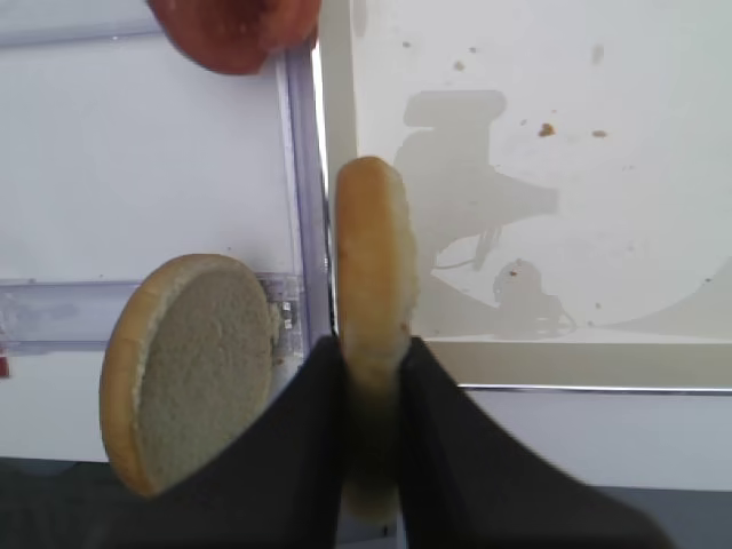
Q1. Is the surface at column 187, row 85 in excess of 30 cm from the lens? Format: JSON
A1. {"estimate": false}

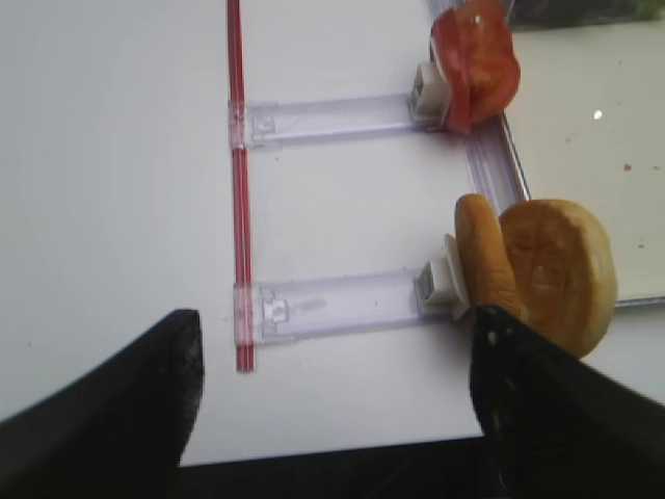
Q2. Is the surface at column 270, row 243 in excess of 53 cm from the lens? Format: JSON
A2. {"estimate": false}

